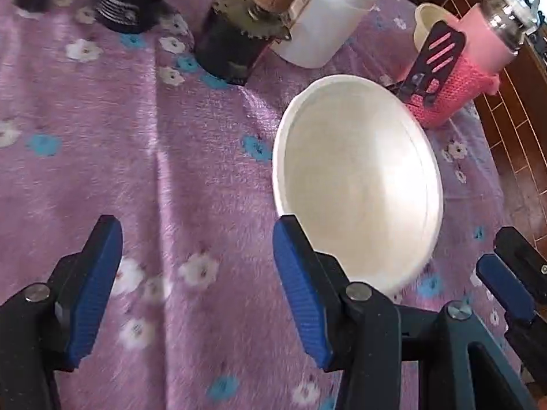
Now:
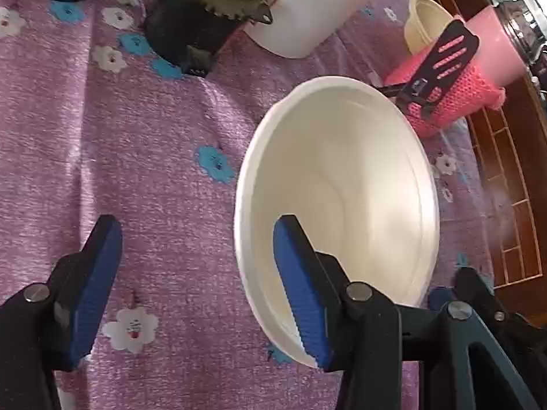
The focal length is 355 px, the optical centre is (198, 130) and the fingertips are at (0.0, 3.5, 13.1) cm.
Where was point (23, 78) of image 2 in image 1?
[107, 91]
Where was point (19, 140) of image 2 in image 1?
[109, 135]
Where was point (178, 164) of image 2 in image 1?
[228, 149]
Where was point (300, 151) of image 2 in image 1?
[320, 136]
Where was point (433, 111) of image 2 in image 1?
[435, 100]
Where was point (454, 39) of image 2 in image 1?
[441, 37]
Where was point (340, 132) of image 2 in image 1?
[351, 120]
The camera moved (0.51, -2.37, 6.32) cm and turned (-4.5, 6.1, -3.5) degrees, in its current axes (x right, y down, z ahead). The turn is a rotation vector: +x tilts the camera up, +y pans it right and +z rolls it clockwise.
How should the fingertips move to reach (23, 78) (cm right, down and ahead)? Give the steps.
Match in image 1: (107, 91)
Lens distortion: too large to triangulate
Depth ≈ 17.1 cm
Right of the camera ≈ -9.3 cm
Down from the camera ≈ -2.7 cm
From the fingertips = (right, down, depth) - fingertips = (-9.3, -2.7, 17.1) - (0.0, 3.5, 13.1) = (-9.3, -6.2, 4.0) cm
Is that point where the fingertips would close? no
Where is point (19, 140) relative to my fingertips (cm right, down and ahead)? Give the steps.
Match in image 1: (109, 135)
Lens distortion: too large to triangulate
Depth ≈ 15.7 cm
Right of the camera ≈ -8.7 cm
Down from the camera ≈ 0.5 cm
From the fingertips = (right, down, depth) - fingertips = (-8.7, 0.5, 15.7) - (0.0, 3.5, 13.1) = (-8.7, -3.0, 2.6) cm
Is that point where the fingertips would close? no
